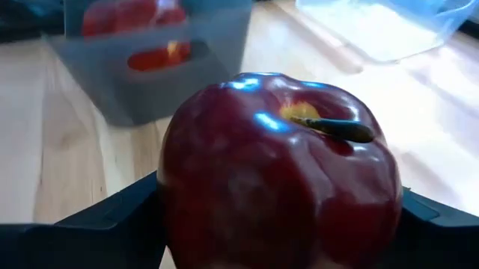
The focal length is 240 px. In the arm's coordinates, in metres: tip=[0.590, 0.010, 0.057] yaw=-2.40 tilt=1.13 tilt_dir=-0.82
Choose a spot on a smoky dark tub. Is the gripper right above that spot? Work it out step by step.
Smoky dark tub: pixel (150, 60)
Going straight down, the gripper lands at: (263, 176)
Gap right in the picture ≈ -0.070 m
Gap up in the picture ≈ 0.083 m
Picture right, in the arm's axes = (cos(yaw), sin(yaw)) = (cos(-2.40), sin(-2.40)) = (-0.737, -0.675)
Picture up, in the arm's axes = (-sin(yaw), cos(yaw)) = (0.675, -0.737)
Move = gap right × picture right + gap up × picture up = -0.070 × (-0.737, -0.675) + 0.083 × (0.675, -0.737) = (0.108, -0.014) m
Goal = tip + move = (0.590, 0.010) + (0.108, -0.014) = (0.698, -0.004) m
Distance to move = √(0.108² + (-0.014)²) = 0.109 m
Lined up (within 0.02 m)? 0.109 ≥ 0.02, so no
